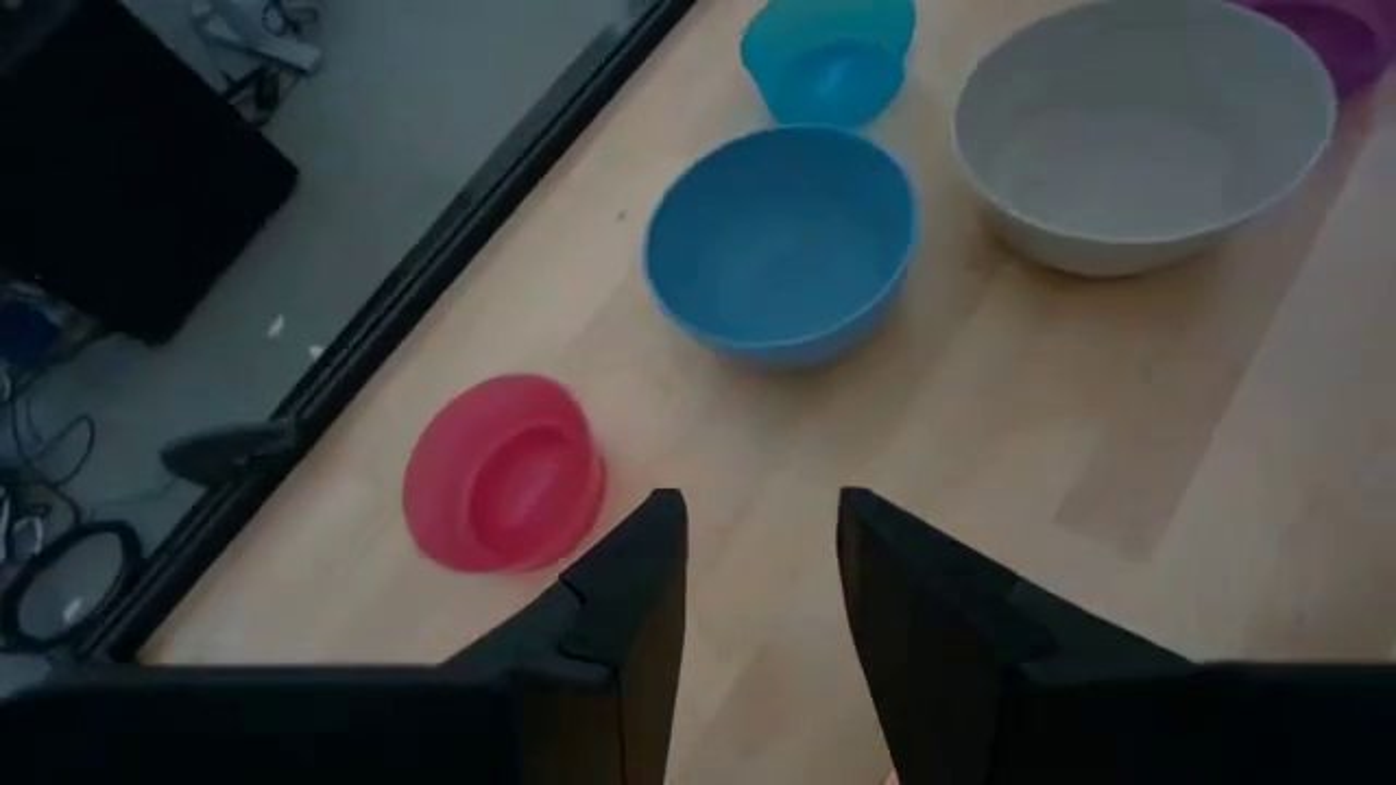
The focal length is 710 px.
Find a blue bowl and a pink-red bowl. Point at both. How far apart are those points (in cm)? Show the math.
Blue bowl: at (781, 225), depth ~ 42.3 cm
Pink-red bowl: at (507, 469), depth ~ 43.7 cm
Gap across the image ~ 22.4 cm
Depth gap = 43.7 - 42.3 = 1.4 cm
Straight-line distance = sqrt(gap across the image**2 + depth gap**2) = sqrt(22.4**2 + 1.4**2) = 22.4 cm
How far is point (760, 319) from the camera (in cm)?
41.6
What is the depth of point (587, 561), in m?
0.08
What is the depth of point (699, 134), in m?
0.53
